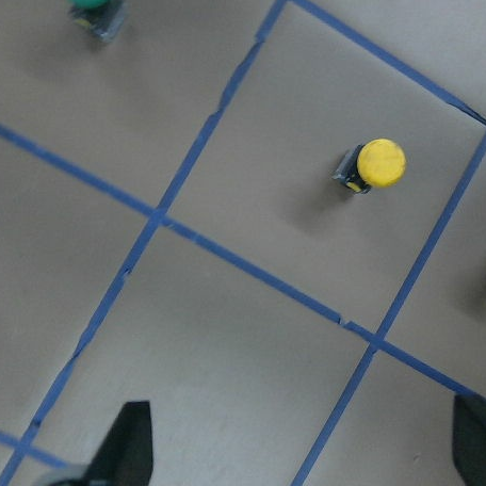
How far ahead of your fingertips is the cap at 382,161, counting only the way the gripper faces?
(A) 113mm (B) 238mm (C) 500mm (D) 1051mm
(B)
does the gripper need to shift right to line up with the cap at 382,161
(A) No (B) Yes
(B)
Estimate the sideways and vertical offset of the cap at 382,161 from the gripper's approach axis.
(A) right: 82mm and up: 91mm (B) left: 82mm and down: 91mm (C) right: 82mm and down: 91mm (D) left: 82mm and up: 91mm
(A)
